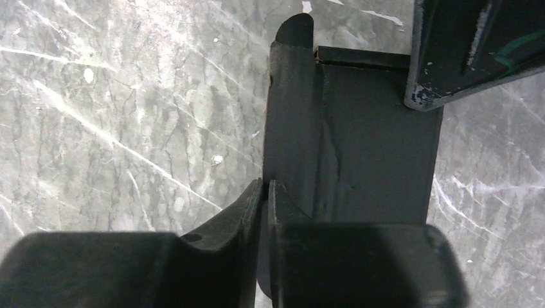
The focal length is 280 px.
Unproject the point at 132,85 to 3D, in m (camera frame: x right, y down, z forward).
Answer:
(-0.091, -0.043, 0.174)

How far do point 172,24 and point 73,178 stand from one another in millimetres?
119

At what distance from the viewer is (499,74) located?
11.7cm

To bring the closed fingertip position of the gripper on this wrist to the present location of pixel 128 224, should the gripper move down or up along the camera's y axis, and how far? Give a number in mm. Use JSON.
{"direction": "down", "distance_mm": 30}

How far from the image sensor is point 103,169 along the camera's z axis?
18.0 centimetres

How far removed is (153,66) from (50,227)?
0.415 ft

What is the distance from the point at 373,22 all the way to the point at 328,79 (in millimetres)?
54

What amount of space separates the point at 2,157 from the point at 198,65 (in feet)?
0.453

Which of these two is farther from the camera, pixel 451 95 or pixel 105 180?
pixel 105 180

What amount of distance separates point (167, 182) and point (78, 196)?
0.193 ft

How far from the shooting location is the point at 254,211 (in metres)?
0.115

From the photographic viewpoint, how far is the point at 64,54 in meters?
0.170

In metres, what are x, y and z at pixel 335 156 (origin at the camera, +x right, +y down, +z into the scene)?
(0.035, 0.003, 0.168)

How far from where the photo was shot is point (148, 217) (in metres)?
0.187

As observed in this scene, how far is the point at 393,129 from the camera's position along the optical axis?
0.171m

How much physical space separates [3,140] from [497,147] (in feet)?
1.079

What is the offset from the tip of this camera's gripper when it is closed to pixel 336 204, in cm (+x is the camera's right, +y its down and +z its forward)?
(4.2, 1.3, 2.3)

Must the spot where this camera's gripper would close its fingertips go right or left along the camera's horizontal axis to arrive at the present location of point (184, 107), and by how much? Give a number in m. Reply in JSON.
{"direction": "left", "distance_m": 0.054}

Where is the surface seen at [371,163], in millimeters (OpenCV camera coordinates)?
(58, 7, 172)

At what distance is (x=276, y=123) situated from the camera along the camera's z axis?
0.155 meters

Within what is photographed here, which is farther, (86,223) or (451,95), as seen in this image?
(86,223)

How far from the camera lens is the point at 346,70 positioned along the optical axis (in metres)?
0.162

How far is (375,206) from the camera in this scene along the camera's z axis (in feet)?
0.577

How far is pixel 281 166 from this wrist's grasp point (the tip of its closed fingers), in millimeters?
16

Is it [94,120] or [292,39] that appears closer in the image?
[292,39]
